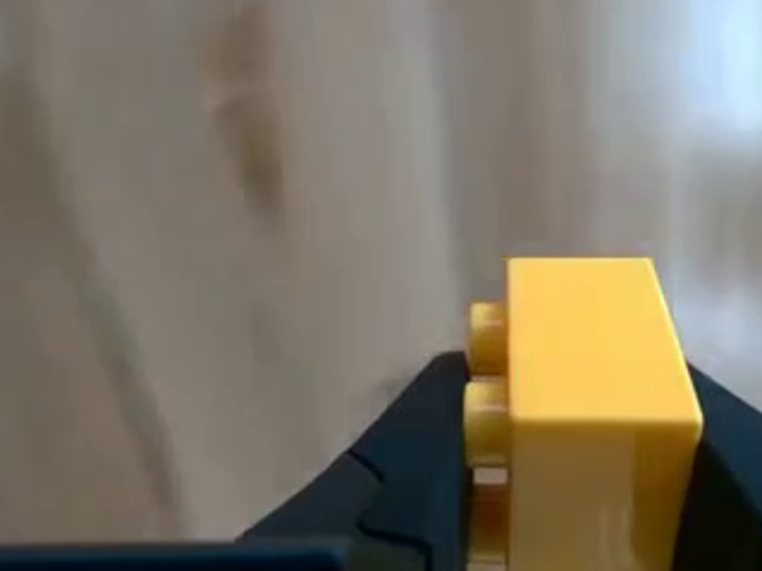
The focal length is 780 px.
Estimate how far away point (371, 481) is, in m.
0.07
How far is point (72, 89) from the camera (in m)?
0.16
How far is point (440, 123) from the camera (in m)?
0.21
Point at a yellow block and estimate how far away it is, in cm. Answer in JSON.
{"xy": [603, 414], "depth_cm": 8.0}
